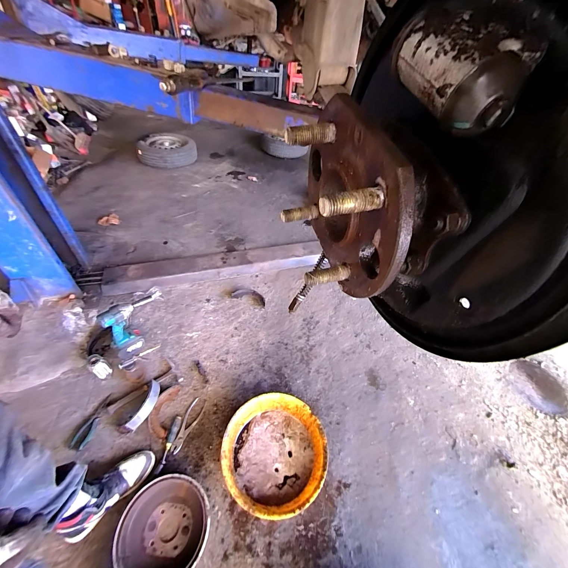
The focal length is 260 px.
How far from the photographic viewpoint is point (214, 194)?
7.733 feet

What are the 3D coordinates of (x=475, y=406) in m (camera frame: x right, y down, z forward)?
(0.846, 0.540, 1.140)

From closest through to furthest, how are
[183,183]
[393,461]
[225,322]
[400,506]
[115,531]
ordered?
[115,531] → [400,506] → [393,461] → [225,322] → [183,183]

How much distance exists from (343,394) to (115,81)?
1259 mm

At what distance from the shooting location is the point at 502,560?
0.794m

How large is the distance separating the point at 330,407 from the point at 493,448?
0.650 meters

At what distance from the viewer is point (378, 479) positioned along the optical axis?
0.916 meters

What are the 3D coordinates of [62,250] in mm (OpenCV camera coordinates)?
(-1171, -179, 1366)

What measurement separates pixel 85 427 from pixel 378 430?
1114mm

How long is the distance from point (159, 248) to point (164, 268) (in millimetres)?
236

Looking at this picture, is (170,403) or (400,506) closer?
(400,506)

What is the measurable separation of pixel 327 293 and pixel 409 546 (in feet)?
3.514

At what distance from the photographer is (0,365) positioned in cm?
100.5

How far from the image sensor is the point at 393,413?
1098 mm

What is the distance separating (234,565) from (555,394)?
1520mm

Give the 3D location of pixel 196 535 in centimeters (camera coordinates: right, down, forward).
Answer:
(-25.3, 72.7, 74.6)

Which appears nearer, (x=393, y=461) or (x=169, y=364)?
(x=393, y=461)

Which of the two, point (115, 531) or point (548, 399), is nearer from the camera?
point (115, 531)

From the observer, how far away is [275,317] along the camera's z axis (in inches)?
55.44

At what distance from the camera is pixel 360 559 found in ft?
2.523

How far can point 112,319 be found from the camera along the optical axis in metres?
1.015

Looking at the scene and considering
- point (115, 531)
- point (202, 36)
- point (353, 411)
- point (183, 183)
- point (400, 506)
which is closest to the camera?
point (115, 531)

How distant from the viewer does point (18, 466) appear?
55.9 centimetres
